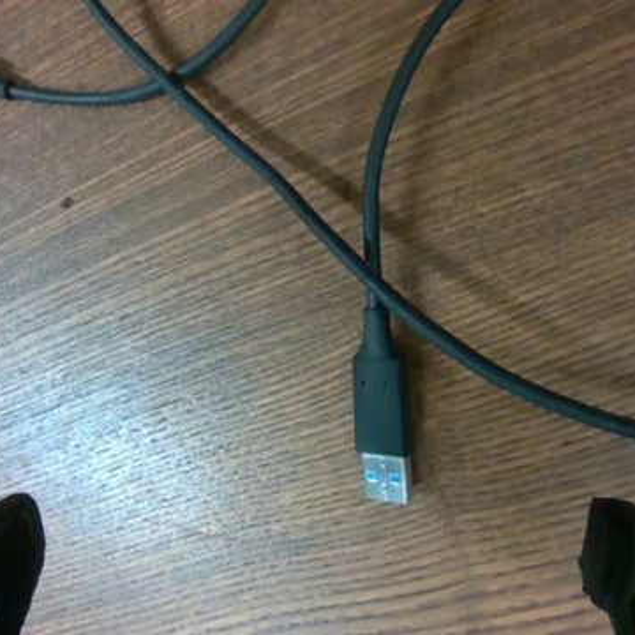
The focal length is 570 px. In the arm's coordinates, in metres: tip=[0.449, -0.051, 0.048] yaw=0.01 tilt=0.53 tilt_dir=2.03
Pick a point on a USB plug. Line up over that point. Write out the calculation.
USB plug: at (381, 388)
Spot straight below the gripper: (372, 464)
Gap right in the picture: about 0.002 m
Gap up in the picture: about 0.019 m
Picture right, in the arm's axes = (cos(yaw), sin(yaw)) = (cos(0.01), sin(0.01)) = (1.000, 0.010)
Picture up, in the arm's axes = (-sin(yaw), cos(yaw)) = (-0.010, 1.000)
Move = gap right * picture right + gap up * picture up = 0.002 * (1.000, 0.010) + 0.019 * (-0.010, 1.000) = (0.002, 0.019) m
New position = tip + move = (0.449, -0.051) + (0.002, 0.019) = (0.451, -0.032) m
Length of the move = sqrt(0.002^2 + 0.019^2) = 0.019 m
Already lined up (within 0.02 m)? 0.019 < 0.02, so yes
